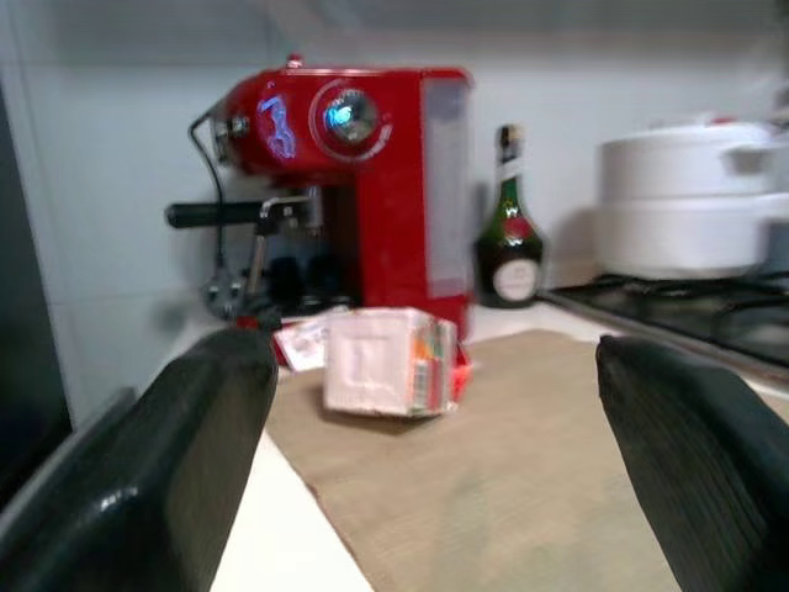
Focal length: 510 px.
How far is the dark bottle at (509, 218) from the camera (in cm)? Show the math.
True size ≈ 23.6 cm
Edge pixels: (509, 126), (509, 307)
Size in the image = 307 - 126 = 181 px
Distance from the camera = focal length * true size / size in the image = 510 * 23.6 / 181 = 66.5 cm
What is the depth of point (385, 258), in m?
0.501
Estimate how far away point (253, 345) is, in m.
0.089
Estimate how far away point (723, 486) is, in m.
0.063
